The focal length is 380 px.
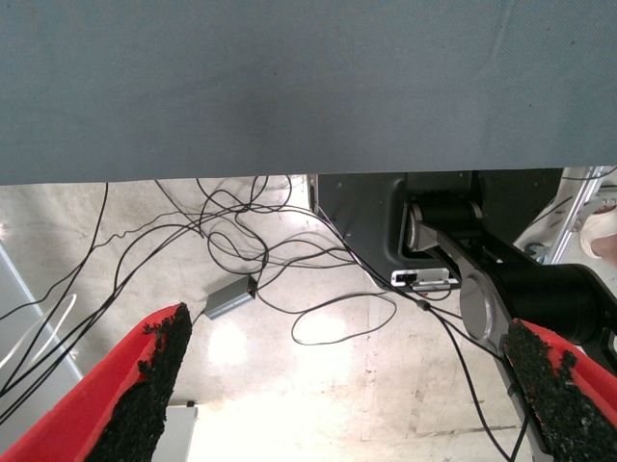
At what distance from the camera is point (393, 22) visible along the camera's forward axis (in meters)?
0.202

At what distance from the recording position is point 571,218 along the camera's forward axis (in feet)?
4.074

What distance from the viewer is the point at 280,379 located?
1775 mm

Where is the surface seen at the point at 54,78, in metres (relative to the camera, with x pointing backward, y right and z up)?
(-0.209, -0.147, 0.088)

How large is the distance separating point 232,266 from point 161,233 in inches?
10.68

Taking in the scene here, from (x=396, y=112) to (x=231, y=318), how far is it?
141.7 centimetres

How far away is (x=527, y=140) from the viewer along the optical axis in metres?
0.244

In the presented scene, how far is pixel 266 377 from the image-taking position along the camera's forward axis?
5.778 feet

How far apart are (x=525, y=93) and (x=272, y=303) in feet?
4.416

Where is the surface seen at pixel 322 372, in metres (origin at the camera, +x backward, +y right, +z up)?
(-1.757, 0.035, -0.651)

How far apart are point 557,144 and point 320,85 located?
163mm

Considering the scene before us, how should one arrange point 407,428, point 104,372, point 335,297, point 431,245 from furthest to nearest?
point 407,428 > point 335,297 > point 431,245 > point 104,372

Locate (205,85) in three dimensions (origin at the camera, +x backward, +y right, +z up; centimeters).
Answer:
(-21.6, -6.3, 8.7)

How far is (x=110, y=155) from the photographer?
23.6 centimetres

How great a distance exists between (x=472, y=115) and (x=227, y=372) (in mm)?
1736

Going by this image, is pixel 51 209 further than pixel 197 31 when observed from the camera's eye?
Yes

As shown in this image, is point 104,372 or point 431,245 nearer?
point 104,372

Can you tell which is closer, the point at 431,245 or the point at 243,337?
the point at 431,245

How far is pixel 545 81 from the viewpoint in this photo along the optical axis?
0.224 meters

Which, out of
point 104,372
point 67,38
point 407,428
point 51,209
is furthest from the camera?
point 407,428

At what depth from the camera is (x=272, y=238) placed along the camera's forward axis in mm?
1311

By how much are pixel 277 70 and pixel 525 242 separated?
138.5cm

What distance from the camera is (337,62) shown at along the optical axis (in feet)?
0.697
